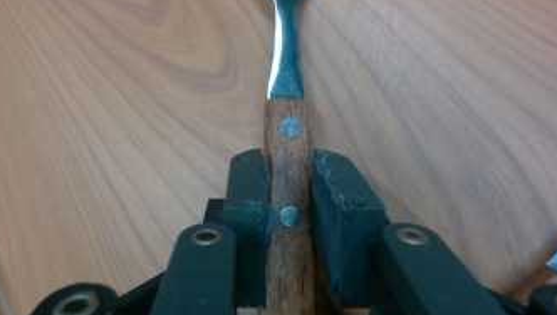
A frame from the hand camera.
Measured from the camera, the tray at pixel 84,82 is 0.148 metres away.
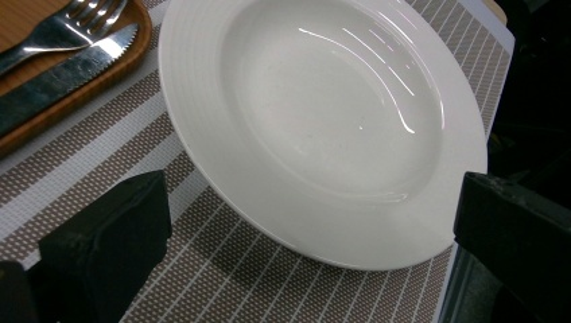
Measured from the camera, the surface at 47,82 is 0.135 metres away.
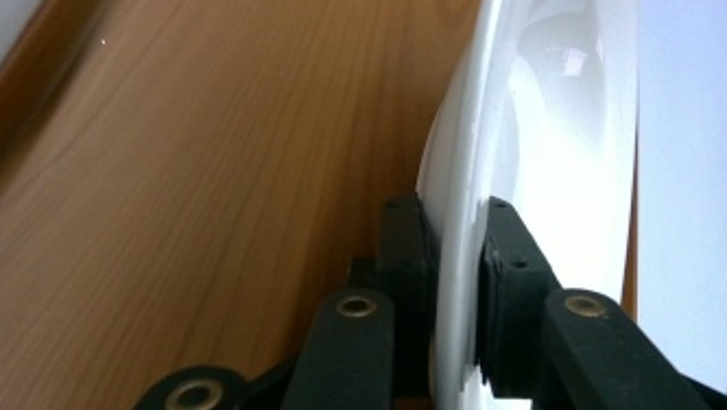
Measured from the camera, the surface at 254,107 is 0.160 metres away.
